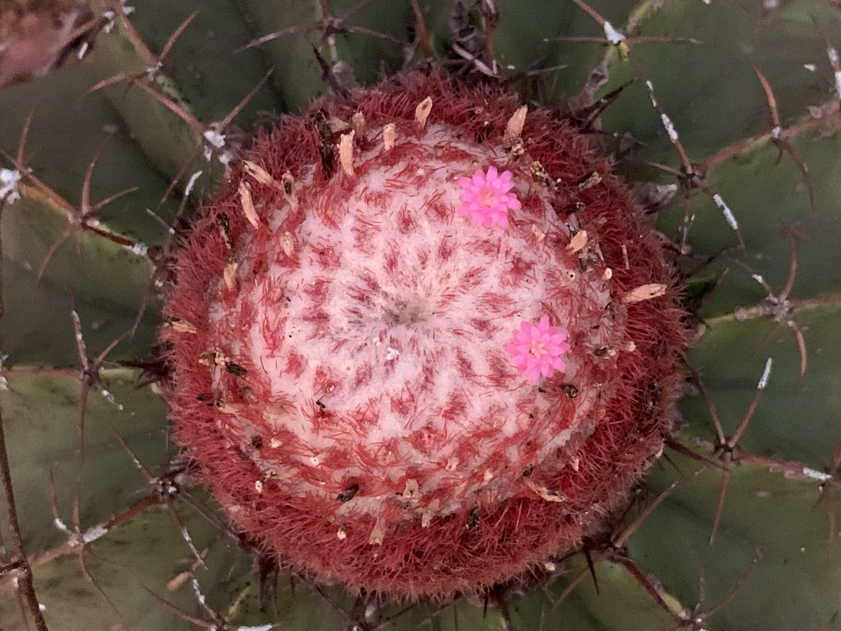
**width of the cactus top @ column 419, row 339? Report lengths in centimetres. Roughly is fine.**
8 cm wide.

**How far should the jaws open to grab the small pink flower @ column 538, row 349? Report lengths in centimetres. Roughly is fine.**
Around 1 cm across.

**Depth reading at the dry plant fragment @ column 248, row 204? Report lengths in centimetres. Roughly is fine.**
It's roughly 16 cm from the lens.

